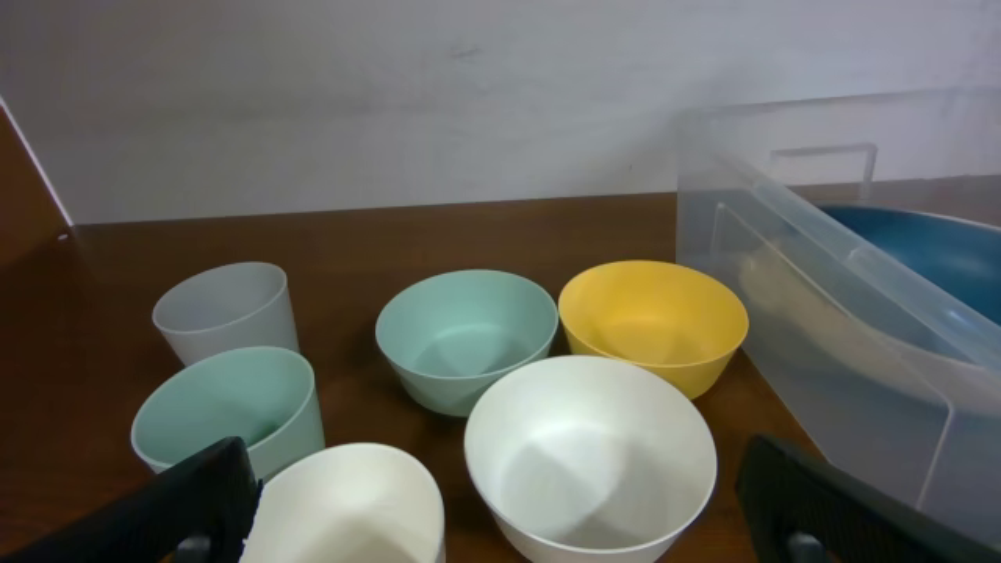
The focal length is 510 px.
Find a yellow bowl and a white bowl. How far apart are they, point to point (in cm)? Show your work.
Yellow bowl: pixel (651, 315), depth ≈ 39.0 cm
White bowl: pixel (591, 451), depth ≈ 28.3 cm
Gap across the image ≈ 9.4 cm
Depth gap = 39.0 − 28.3 = 10.7 cm
Total distance = √(gap across the image² + depth gap²) = √(9.4² + 10.7²) = 14.2 cm
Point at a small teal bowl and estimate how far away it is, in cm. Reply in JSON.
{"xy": [466, 326], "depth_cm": 39.3}
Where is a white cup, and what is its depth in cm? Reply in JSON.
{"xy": [221, 299], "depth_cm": 33.5}
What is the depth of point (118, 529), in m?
0.06
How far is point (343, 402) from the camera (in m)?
0.34
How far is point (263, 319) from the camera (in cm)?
29.3
